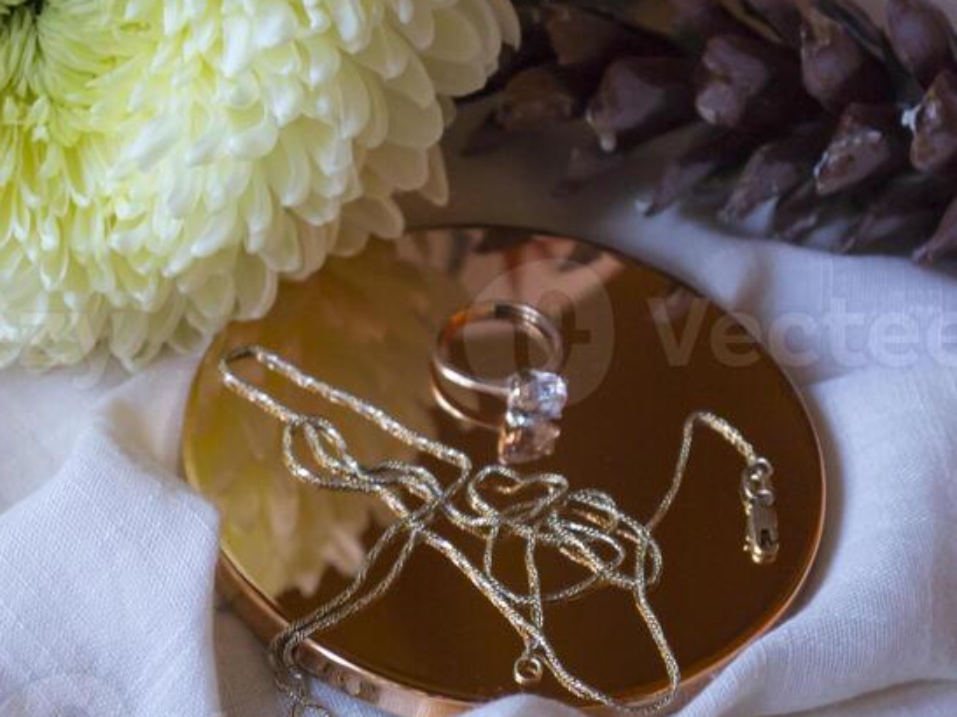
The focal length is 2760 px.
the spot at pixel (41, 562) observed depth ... 40.4 centimeters
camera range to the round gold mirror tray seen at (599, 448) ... 43.2 centimeters
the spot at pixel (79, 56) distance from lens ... 40.4 centimeters
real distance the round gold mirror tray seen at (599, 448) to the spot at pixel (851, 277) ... 5.7 centimeters
